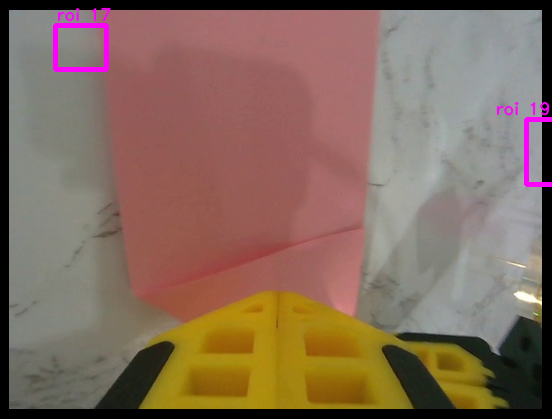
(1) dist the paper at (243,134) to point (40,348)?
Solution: 2.9 inches
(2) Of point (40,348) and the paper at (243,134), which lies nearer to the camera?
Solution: Point (40,348)
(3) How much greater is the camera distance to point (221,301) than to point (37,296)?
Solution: 1.2 inches
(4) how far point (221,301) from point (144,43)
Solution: 3.0 inches
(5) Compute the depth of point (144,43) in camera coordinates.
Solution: 3.0 inches
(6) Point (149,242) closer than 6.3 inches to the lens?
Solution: Yes
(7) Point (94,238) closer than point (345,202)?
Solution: Yes
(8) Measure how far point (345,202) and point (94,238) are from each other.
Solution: 3.6 inches
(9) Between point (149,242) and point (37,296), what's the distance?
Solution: 1.1 inches
